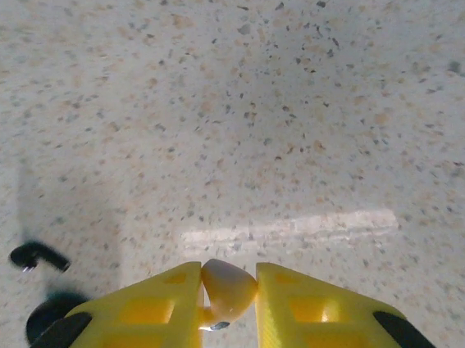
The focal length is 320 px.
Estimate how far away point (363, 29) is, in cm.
10.8
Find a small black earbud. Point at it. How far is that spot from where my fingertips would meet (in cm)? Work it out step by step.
Where the fingertips would meet: pixel (229, 278), depth: about 9.3 cm
Small black earbud: pixel (25, 255), depth: about 17.9 cm
Forward = object depth - fingertip depth = 17.9 - 9.3 = 8.6 cm
Right of the fingertips: about -11.3 cm
Down from the fingertips: about 1.9 cm
Total distance = sqrt(forward^2 + right^2 + down^2) = sqrt(8.6^2 + (-11.3)^2 + 1.9^2) = 14.3 cm
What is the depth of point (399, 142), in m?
0.12
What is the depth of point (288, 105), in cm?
12.2
